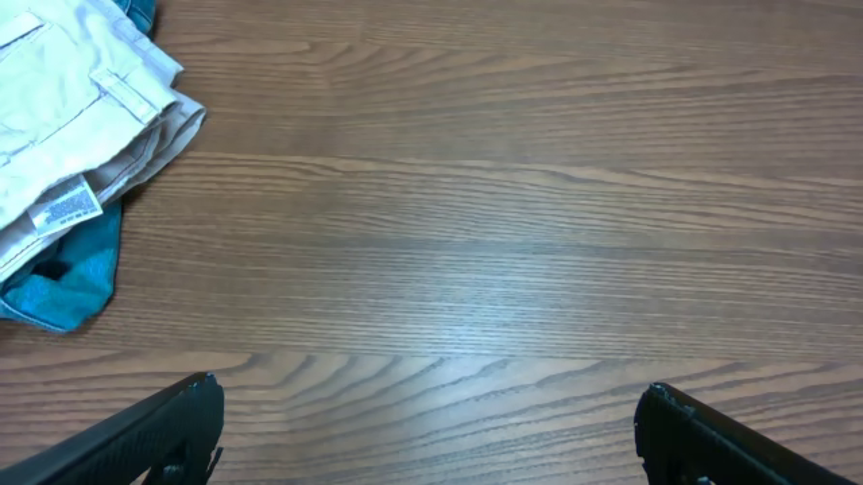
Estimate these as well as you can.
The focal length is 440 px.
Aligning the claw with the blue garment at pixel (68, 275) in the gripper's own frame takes 0.25 metres left and 0.08 metres down.
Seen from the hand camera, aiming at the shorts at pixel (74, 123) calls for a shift up.
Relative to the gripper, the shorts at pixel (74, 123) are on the left.
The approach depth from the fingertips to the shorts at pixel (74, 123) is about 0.22 metres.
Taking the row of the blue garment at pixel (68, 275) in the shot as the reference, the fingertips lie below it.
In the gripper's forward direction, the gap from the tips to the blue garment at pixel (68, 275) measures 0.19 metres.
